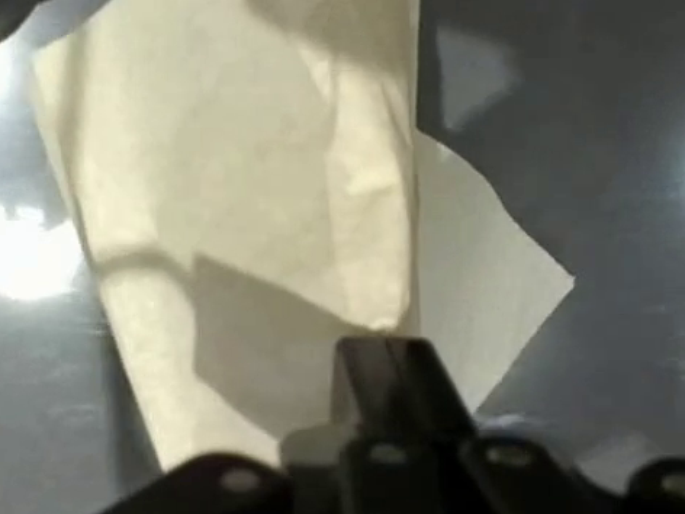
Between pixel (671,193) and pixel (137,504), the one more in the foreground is pixel (137,504).
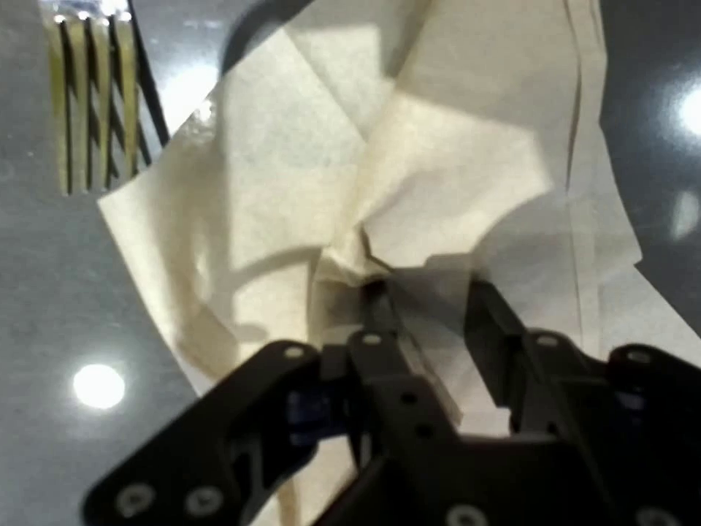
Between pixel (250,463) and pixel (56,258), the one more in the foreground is pixel (250,463).
